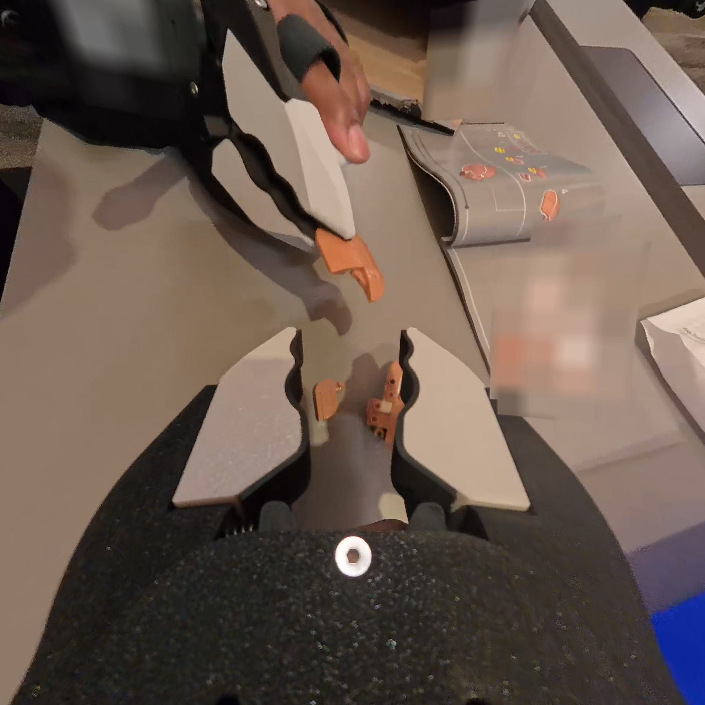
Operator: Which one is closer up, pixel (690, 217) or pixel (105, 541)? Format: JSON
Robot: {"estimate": "pixel (105, 541)"}
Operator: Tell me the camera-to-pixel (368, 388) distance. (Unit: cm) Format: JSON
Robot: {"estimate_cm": 20.3}
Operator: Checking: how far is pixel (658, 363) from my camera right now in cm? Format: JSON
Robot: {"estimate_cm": 23.0}
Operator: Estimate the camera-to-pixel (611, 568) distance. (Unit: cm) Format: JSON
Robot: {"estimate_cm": 5.2}
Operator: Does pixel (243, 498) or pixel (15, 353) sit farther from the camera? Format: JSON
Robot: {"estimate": "pixel (15, 353)"}
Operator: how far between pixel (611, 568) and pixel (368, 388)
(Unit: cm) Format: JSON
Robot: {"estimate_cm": 15.5}
